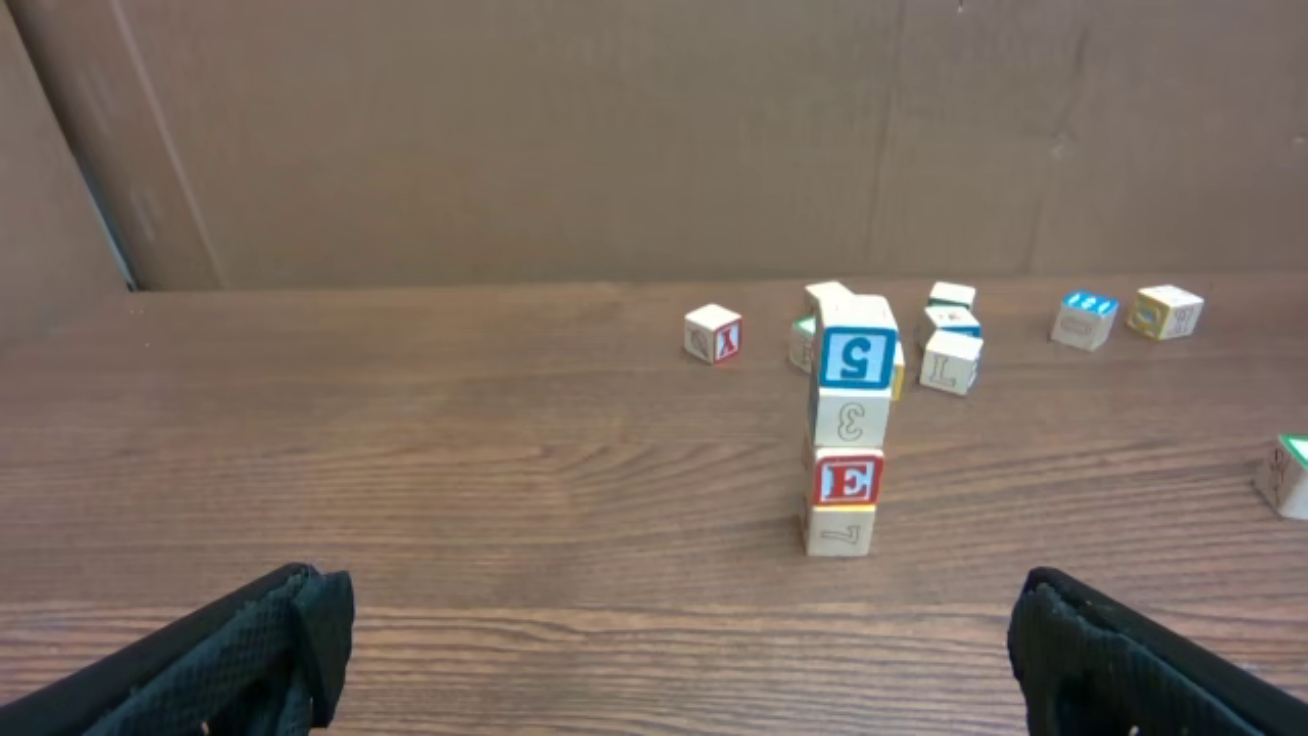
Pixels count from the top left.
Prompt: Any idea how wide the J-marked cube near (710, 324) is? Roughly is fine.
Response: 40mm

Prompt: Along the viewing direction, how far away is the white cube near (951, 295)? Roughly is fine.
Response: 497mm

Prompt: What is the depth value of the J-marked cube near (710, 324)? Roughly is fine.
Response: 472mm

